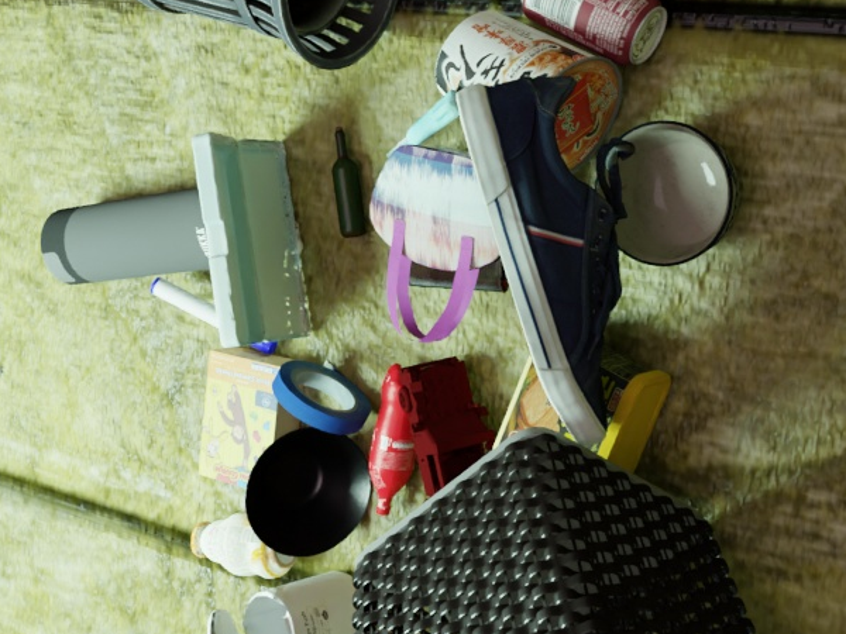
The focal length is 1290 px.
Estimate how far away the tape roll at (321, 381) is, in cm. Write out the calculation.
Edge pixels: (276, 373), (365, 422)
Physical size: about 9.4 cm
Apparent size = sqrt((365 - 276)^2 + (422 - 373)^2) = 102 px
Distance = focal length * physical size / apparent size = 1290 * 9.4 / 102 = 118.9 cm
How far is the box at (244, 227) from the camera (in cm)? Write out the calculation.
Edge pixels: (232, 137), (266, 340)
Physical size: about 19.4 cm
Apparent size = sqrt((266 - 232)^2 + (340 - 137)^2) = 206 px
Distance = focal length * physical size / apparent size = 1290 * 19.4 / 206 = 121.5 cm
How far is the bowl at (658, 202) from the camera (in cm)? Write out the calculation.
Edge pixels: (666, 120), (666, 266)
Physical size: about 11.8 cm
Apparent size = 266 - 120 = 146 px
Distance = focal length * physical size / apparent size = 1290 * 11.8 / 146 = 104.3 cm
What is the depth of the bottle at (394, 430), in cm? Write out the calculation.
Edge pixels: (389, 367), (389, 513)
Physical size: about 13.4 cm
Apparent size = 513 - 367 = 146 px
Distance = focal length * physical size / apparent size = 1290 * 13.4 / 146 = 118.4 cm
